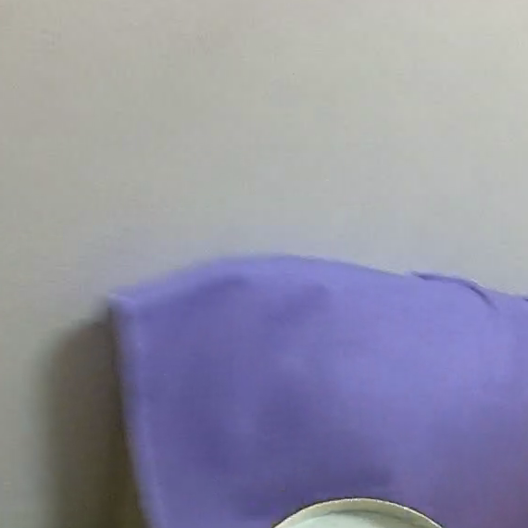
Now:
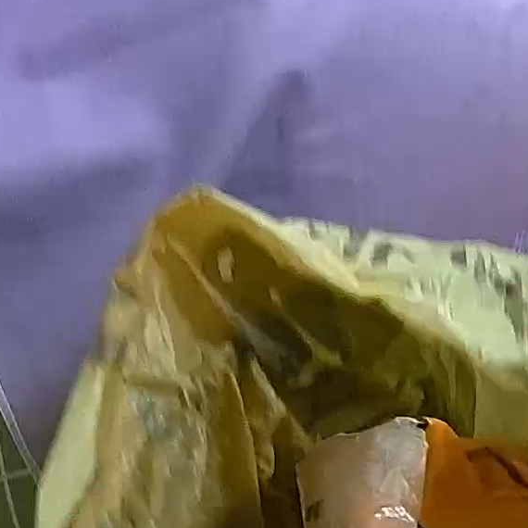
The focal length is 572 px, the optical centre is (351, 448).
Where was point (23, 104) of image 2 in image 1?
out of view
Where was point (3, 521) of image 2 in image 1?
out of view
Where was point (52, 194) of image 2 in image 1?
out of view
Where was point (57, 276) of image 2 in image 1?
out of view
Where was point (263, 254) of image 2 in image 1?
out of view
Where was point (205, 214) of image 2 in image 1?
out of view
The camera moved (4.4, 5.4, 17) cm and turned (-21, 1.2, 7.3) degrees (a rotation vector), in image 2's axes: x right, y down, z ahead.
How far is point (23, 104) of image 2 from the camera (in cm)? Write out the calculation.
Same point in image 1: out of view, so can't triangulate
Depth ≈ 14.3 cm
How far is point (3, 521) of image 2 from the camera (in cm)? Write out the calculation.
Same point in image 1: out of view, so can't triangulate
Depth ≈ 22.8 cm
